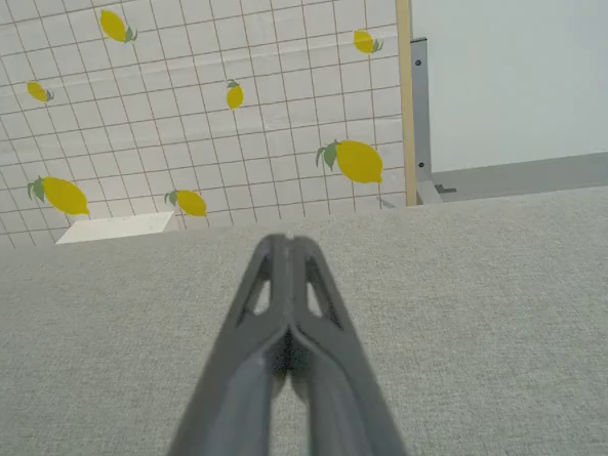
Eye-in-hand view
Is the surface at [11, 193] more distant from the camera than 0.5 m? Yes.
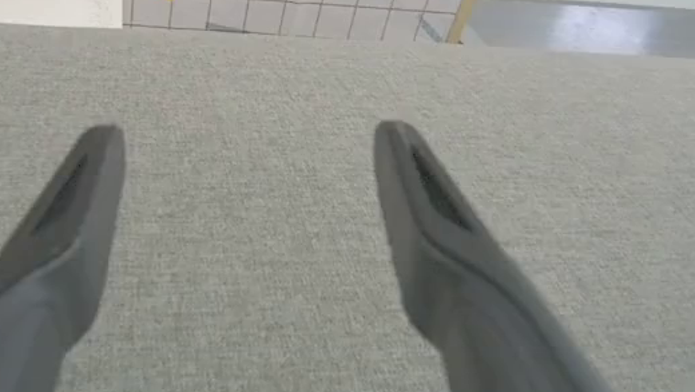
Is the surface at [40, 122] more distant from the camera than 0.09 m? Yes.
